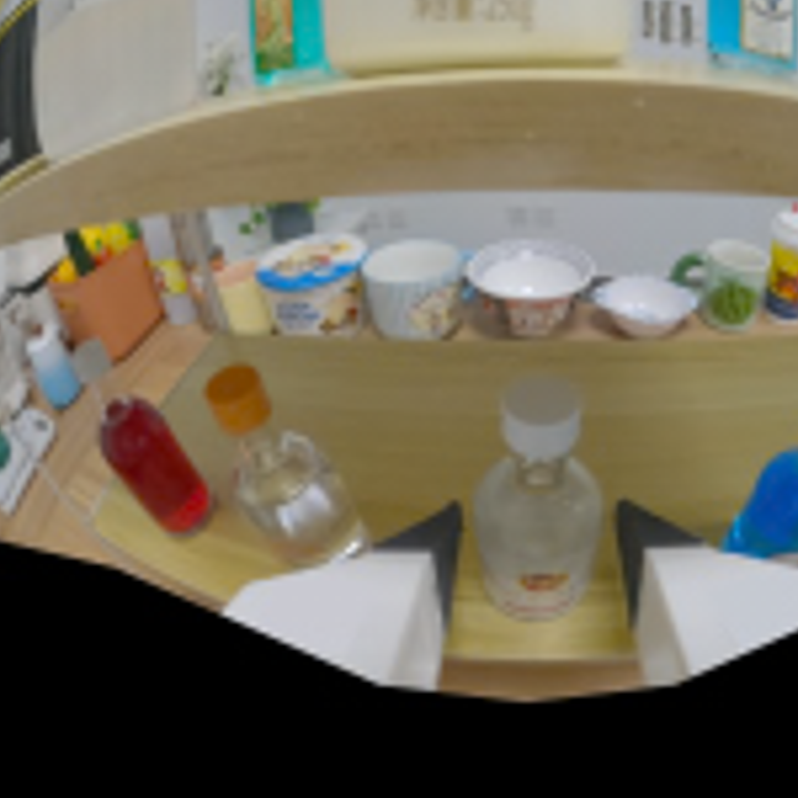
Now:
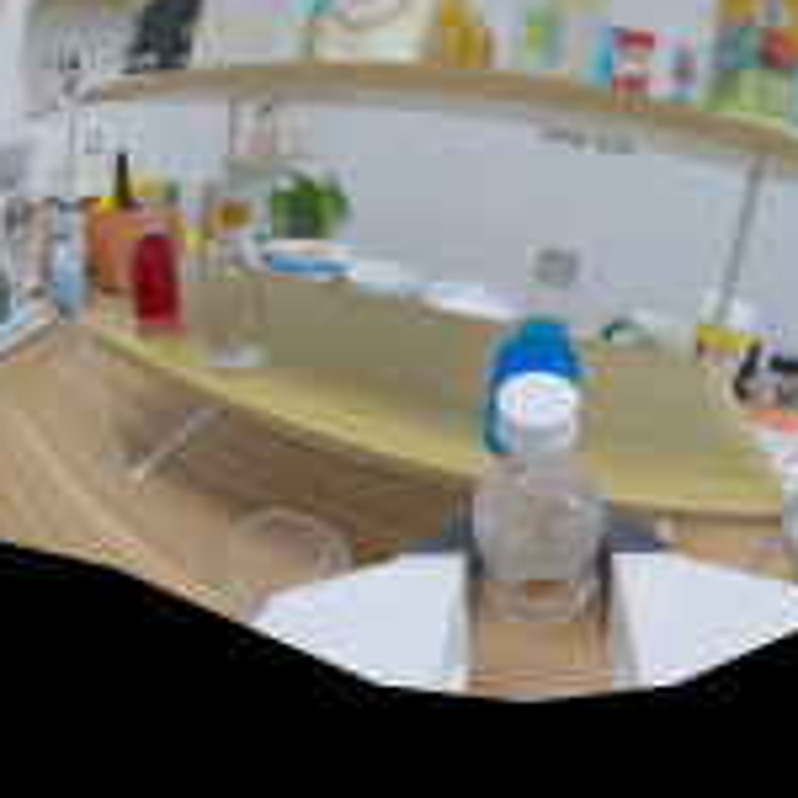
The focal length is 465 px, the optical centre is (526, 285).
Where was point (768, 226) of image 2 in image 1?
hidden
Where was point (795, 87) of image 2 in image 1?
out of view
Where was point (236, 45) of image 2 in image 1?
[112, 75]
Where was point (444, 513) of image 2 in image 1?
hidden
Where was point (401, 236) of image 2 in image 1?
hidden
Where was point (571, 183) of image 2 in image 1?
hidden
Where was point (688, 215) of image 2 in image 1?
hidden
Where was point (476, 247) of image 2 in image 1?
hidden
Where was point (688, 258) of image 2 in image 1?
hidden
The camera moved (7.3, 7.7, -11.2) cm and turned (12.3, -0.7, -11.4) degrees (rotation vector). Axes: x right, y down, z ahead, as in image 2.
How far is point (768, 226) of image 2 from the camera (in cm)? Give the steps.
Match in image 1: hidden, so can't triangulate
Estimated depth ≈ 188.7 cm
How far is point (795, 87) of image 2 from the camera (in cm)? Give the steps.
Match in image 1: out of view, so can't triangulate
Estimated depth ≈ 15.0 cm
